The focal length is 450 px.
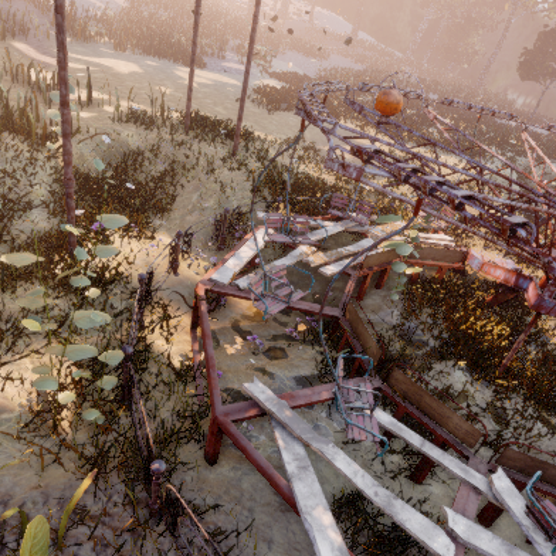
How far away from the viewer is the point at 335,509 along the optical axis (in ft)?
18.4

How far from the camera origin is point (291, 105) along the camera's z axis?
24622 millimetres

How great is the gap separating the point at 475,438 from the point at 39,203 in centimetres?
1060

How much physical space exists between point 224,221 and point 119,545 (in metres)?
8.07

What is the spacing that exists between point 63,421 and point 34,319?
1.88m

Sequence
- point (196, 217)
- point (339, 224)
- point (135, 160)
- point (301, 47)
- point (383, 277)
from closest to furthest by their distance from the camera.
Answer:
point (383, 277), point (339, 224), point (196, 217), point (135, 160), point (301, 47)

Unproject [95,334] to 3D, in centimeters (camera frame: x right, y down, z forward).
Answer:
(-329, 105, 811)

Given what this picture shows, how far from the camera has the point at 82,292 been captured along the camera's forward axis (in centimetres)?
884

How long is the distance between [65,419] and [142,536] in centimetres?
230

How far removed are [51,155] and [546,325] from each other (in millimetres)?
13100

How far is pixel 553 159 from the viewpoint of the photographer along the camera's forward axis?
2986 cm

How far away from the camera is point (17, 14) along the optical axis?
80.6 feet

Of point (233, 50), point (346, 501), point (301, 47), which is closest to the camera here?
point (346, 501)

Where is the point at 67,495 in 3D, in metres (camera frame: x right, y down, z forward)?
(-2.56, 2.65, 5.21)

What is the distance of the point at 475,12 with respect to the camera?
71539mm

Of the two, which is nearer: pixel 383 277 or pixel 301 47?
pixel 383 277

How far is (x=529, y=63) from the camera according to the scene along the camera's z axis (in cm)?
4276

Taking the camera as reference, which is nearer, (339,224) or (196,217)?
(339,224)

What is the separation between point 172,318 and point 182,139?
820cm

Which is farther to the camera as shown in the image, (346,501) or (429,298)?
(429,298)

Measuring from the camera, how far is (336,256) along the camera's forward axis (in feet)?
33.9

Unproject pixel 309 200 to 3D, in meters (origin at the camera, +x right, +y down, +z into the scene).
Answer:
(0.94, -2.20, 13.85)

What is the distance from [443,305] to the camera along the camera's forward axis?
10.6 m
